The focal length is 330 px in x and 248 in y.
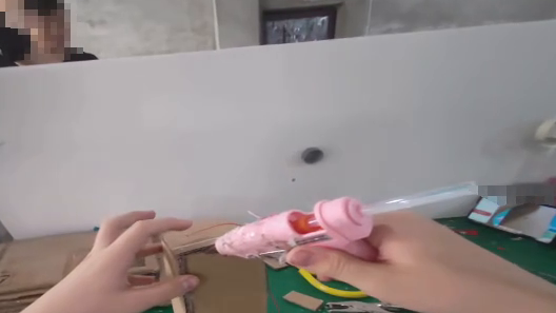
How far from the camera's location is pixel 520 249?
0.60 metres

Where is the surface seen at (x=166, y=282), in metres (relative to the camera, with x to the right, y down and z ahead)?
(-0.080, 0.119, 0.216)

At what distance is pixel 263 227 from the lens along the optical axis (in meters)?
0.19

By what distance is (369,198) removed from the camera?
2.238 ft

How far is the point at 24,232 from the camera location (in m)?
0.49

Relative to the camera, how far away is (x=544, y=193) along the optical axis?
696 mm

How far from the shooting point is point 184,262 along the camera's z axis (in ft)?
0.77

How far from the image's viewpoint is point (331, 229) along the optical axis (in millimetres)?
175

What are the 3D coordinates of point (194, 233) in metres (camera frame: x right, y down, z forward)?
(-0.071, 0.085, 0.274)

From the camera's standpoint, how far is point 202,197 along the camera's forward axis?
535mm

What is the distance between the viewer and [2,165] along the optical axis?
1.517 feet

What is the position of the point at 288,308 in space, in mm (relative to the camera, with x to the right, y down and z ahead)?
(22, 258, 396)
